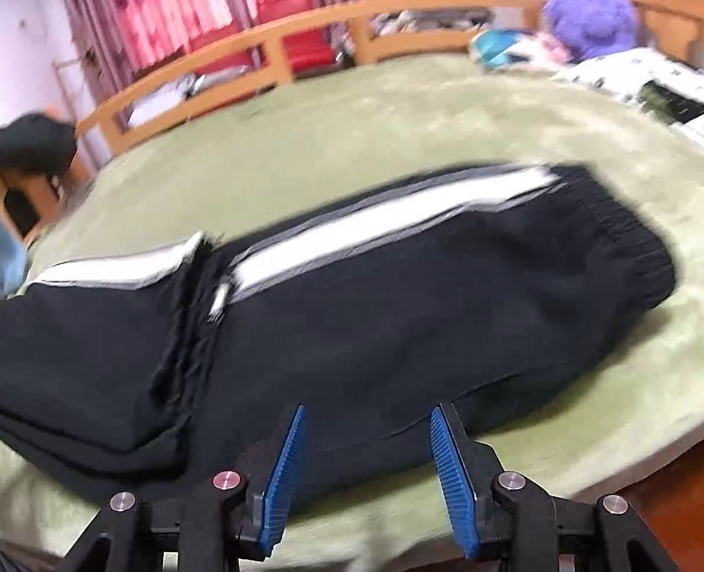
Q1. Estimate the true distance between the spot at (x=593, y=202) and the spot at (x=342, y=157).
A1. about 38 centimetres

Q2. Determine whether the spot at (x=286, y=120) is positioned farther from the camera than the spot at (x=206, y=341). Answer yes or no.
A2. yes

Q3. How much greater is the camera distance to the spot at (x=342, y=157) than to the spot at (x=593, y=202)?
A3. about 30 centimetres

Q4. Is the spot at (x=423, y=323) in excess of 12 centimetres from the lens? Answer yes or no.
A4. yes

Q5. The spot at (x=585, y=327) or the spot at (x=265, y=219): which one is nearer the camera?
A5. the spot at (x=585, y=327)

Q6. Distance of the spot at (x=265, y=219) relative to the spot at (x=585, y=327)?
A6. about 37 centimetres

